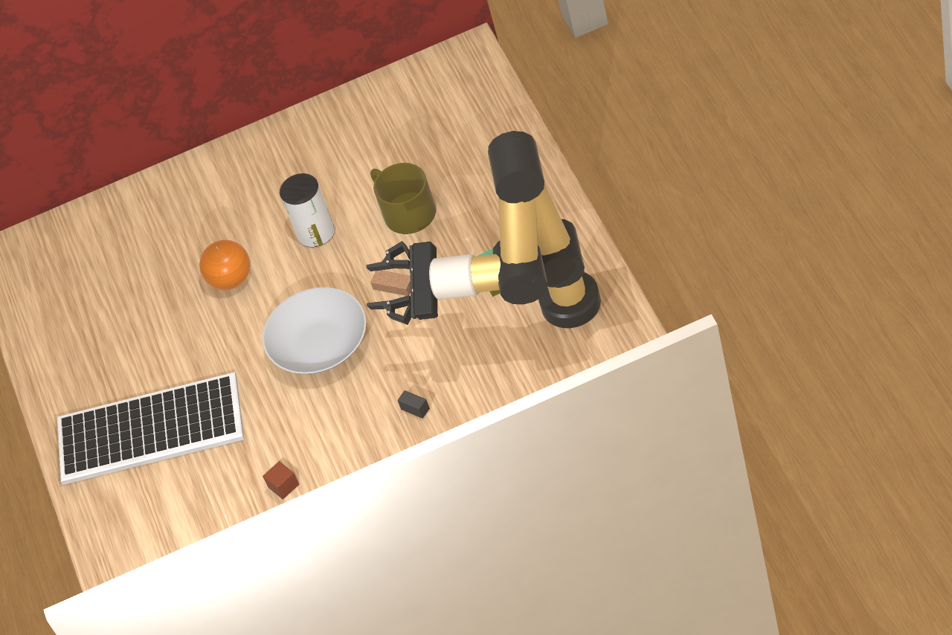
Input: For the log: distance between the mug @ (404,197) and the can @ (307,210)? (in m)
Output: 0.19m
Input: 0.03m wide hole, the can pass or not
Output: no
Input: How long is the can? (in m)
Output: 0.13m
